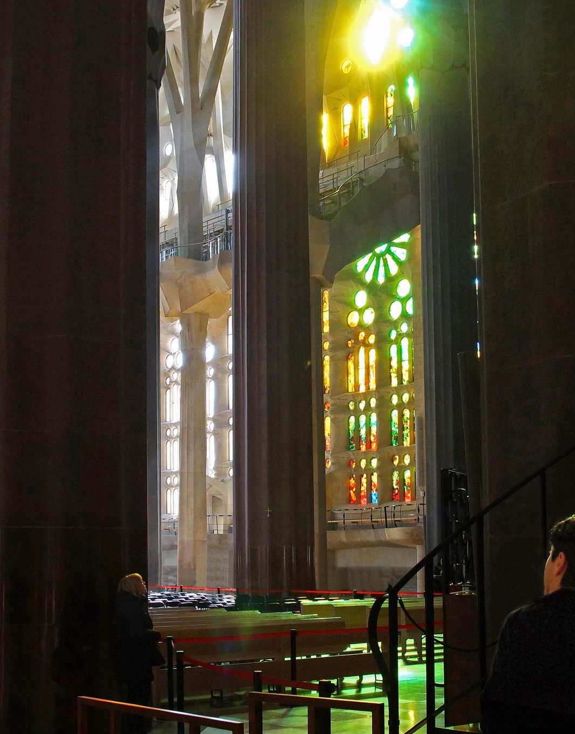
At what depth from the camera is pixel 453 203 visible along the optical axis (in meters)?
17.0

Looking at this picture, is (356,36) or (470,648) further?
(356,36)

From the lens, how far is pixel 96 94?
837 cm

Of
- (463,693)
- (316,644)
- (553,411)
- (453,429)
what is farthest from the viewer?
(453,429)

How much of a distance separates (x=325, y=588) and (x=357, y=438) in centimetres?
648

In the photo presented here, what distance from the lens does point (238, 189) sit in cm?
1886

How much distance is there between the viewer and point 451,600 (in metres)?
6.60

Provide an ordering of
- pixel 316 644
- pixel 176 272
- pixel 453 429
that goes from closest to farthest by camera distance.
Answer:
pixel 316 644 → pixel 453 429 → pixel 176 272

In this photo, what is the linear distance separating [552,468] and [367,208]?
964 inches

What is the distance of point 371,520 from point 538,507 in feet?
89.6

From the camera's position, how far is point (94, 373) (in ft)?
26.5

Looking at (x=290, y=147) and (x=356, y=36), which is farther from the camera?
(x=356, y=36)

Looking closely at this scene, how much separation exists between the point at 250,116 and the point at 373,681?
11.3 meters

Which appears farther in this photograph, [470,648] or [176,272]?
[176,272]

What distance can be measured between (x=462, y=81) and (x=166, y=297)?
21564 mm

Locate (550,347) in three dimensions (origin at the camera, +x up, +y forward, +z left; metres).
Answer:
(0.12, 6.14, -1.58)

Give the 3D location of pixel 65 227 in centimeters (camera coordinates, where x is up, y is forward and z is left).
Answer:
(112, 812, 178)

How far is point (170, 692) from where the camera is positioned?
7.79 metres

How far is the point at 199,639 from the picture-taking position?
956 centimetres

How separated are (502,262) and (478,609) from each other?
2.21 metres

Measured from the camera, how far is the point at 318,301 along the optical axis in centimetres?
2711

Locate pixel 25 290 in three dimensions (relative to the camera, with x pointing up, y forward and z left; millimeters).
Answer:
(598, 7960, 2056)

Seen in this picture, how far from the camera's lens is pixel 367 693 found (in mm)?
10153
